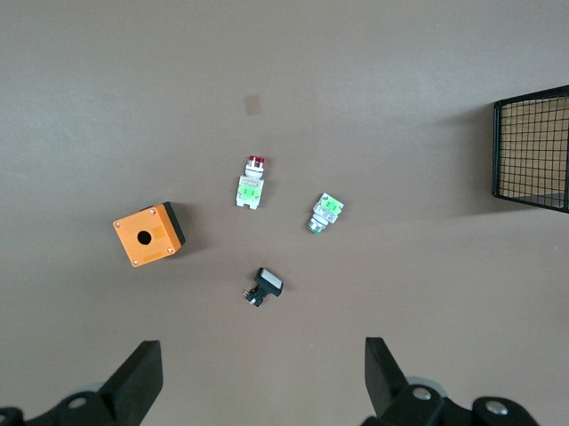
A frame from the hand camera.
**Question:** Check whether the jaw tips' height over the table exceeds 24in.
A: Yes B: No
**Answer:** B

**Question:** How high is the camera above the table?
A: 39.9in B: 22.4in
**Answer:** B

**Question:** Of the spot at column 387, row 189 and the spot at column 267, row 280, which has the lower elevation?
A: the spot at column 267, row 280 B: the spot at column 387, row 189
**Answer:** B

